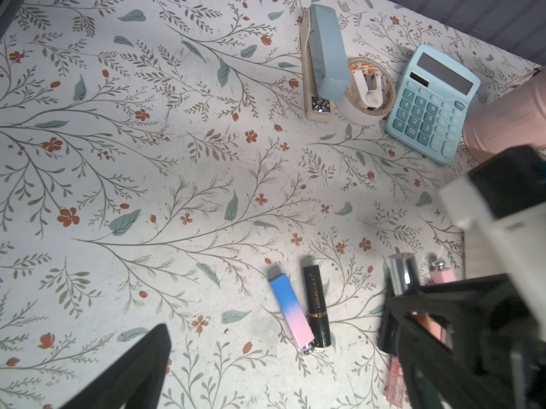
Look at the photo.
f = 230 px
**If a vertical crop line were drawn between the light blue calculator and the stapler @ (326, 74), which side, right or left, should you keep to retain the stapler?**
left

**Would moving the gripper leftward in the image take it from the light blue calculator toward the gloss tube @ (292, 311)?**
yes

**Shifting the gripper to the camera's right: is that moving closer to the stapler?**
yes

